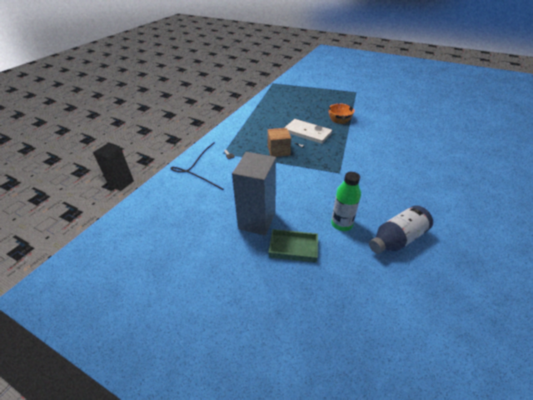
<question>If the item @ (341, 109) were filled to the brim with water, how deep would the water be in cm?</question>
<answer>3.6 centimeters</answer>
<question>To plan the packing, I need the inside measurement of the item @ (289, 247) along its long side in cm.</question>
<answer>9.1 centimeters</answer>
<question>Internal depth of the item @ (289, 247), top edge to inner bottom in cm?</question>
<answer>1.4 centimeters</answer>
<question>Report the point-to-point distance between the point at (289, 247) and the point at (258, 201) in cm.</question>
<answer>12.2 centimeters</answer>
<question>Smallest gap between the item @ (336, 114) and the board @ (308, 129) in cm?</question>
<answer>5.8 centimeters</answer>
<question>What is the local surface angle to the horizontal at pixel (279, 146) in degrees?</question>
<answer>90 deg</answer>
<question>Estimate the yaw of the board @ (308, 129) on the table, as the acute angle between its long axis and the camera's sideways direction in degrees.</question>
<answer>33 deg</answer>
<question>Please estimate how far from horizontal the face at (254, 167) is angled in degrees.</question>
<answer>0 deg</answer>
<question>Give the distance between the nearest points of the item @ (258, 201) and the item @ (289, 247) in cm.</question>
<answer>1.3 centimeters</answer>
